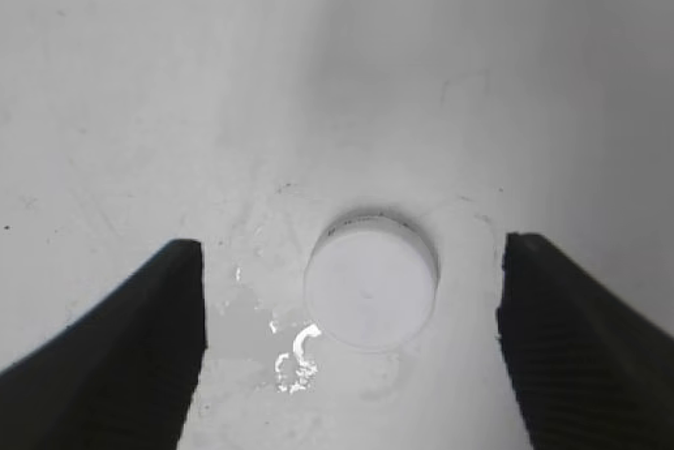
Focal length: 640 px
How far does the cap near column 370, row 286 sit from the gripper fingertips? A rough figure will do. Around 6 cm
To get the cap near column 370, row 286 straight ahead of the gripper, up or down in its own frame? Down
